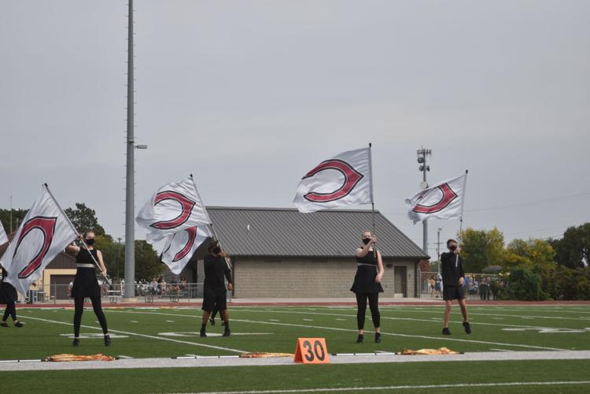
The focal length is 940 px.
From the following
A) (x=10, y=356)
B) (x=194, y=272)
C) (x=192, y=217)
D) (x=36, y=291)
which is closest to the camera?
(x=10, y=356)

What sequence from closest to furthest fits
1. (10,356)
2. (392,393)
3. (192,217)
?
(392,393) < (10,356) < (192,217)

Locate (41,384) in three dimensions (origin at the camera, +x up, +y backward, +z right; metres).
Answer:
(-2.07, -10.38, -2.82)

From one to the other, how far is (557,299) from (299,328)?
109ft

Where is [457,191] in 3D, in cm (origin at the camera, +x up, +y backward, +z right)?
(16, -2575, 447)

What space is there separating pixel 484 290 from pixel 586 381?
45.1 m

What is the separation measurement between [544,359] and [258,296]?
158 ft

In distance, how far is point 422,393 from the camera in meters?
9.69

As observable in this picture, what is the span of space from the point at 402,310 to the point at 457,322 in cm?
1164

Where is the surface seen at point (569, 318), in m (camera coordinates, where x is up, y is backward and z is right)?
(-3.53, -27.14, 7.95)

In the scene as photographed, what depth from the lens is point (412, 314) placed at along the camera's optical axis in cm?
3031

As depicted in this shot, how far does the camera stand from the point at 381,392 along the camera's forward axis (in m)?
9.80

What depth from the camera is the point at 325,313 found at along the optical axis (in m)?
32.0

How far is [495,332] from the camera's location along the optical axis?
20.0 metres

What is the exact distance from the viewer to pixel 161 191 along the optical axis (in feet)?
91.6

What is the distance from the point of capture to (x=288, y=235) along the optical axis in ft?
213

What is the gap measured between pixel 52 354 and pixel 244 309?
75.4 feet

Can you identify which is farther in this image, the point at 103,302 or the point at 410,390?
the point at 103,302

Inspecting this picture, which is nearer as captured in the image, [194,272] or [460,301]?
[460,301]

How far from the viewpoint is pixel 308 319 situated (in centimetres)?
2673

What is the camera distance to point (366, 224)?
68.9 m

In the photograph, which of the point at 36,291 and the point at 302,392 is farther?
the point at 36,291

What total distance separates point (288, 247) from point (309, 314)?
32.0 m
